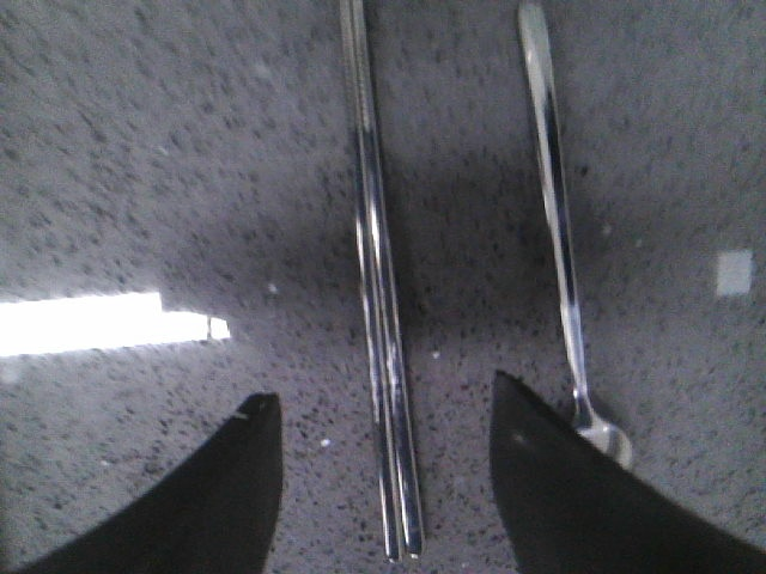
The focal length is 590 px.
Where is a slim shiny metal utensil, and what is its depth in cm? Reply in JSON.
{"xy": [397, 471], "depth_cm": 19.9}
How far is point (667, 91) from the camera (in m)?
0.194
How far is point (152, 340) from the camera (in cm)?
18.1
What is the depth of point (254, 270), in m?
0.183
